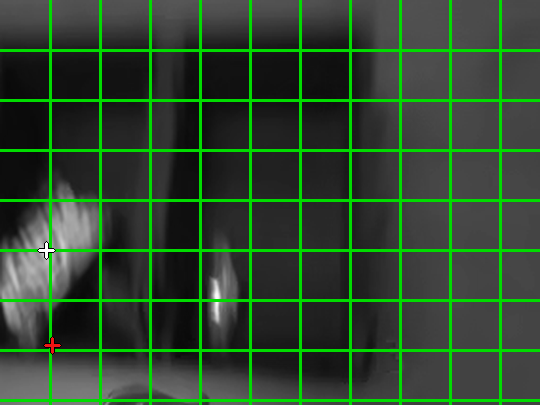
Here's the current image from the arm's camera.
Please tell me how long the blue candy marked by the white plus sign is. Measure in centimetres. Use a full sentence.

The estimated length of the blue candy marked by the white plus sign is 6.9 centimeters.

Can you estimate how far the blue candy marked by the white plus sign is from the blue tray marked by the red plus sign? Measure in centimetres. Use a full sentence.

As the crow flies, the blue tray marked by the red plus sign to the blue candy marked by the white plus sign is 5.0 centimeters.

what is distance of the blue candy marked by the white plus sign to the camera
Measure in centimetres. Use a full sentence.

Measured from the camera, the blue candy marked by the white plus sign is 29.5 centimeters away.

